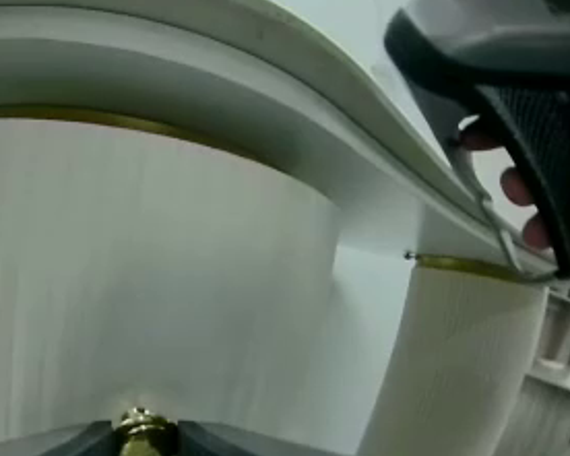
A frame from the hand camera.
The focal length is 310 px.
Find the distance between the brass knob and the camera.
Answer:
Roughly 86 millimetres.
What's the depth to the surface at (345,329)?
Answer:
Roughly 904 millimetres.
